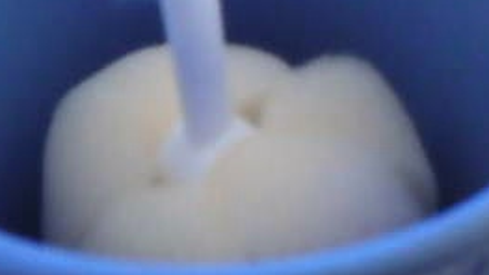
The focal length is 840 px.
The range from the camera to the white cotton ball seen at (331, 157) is 0.106 m.
